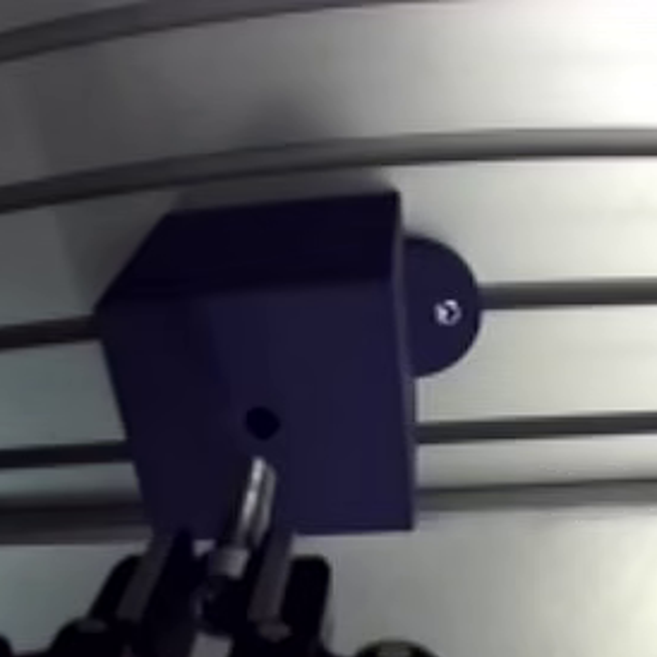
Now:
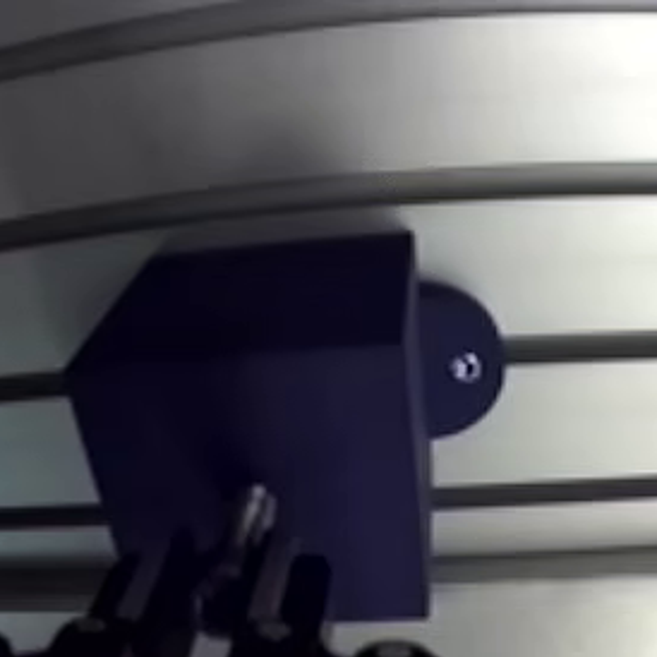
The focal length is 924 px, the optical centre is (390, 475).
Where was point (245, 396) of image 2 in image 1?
[256, 333]
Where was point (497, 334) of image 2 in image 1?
[474, 282]
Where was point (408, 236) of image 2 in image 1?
[395, 195]
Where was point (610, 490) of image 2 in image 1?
[583, 427]
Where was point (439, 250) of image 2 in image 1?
[423, 207]
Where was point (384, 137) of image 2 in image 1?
[375, 106]
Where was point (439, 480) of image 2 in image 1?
[423, 416]
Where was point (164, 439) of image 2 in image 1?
[183, 373]
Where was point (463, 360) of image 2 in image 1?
[445, 307]
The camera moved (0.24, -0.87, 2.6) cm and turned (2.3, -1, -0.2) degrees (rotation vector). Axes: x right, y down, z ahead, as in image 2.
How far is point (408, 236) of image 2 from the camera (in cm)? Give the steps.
Match in image 1: (395, 195)
Lens distortion: too large to triangulate
Estimated depth ≈ 23.7 cm
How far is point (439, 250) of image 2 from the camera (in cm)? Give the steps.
Match in image 1: (423, 207)
Lens distortion: too large to triangulate
Estimated depth ≈ 24.4 cm
